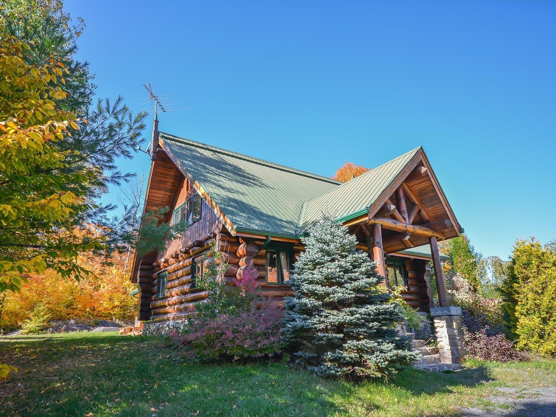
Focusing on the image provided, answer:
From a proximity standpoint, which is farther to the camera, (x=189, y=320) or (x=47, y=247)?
(x=189, y=320)

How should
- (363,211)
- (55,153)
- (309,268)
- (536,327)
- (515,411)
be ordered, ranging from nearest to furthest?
1. (55,153)
2. (515,411)
3. (309,268)
4. (363,211)
5. (536,327)

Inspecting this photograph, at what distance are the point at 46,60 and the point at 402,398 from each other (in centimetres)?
1051

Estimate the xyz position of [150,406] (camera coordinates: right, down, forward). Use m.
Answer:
(-2.09, 3.25, 5.95)

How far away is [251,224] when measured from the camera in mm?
11302

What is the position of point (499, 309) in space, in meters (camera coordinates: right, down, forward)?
(8.85, 4.02, 14.49)

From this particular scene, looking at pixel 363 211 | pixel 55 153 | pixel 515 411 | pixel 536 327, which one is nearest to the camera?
pixel 55 153

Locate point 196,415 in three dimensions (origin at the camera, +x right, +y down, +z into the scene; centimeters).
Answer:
(-128, 324, 567)

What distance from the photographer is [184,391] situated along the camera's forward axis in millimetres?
6639

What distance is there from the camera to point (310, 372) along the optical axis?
795cm

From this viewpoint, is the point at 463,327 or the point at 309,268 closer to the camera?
the point at 309,268

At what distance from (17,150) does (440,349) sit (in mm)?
12634

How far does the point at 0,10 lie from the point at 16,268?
1032 cm

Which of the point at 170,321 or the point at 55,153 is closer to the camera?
the point at 55,153

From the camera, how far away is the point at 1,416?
542cm

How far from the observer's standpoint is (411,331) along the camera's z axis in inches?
514

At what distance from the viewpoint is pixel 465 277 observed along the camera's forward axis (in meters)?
23.5

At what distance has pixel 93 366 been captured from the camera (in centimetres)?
831

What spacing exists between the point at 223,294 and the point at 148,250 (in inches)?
94.9

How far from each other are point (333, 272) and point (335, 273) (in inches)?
2.0

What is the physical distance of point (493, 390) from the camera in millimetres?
8397

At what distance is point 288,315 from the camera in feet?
28.8

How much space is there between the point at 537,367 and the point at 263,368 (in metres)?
8.76
